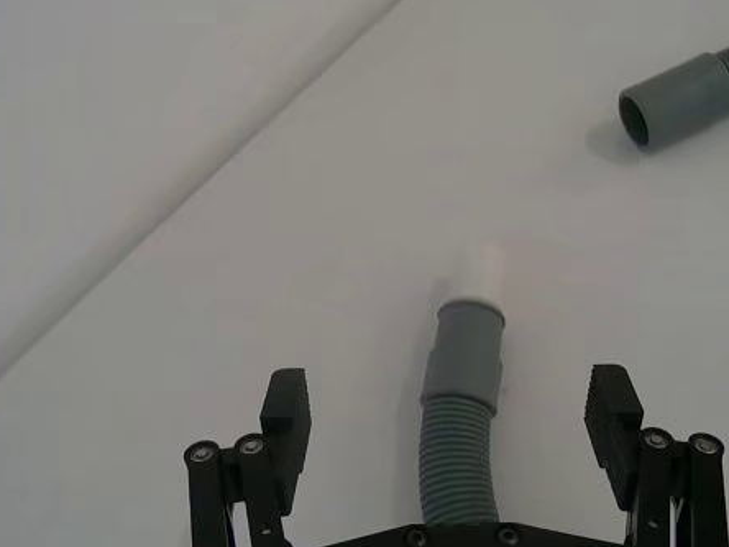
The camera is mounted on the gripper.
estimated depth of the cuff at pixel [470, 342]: 20.5 centimeters
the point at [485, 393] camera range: 19.5 centimeters
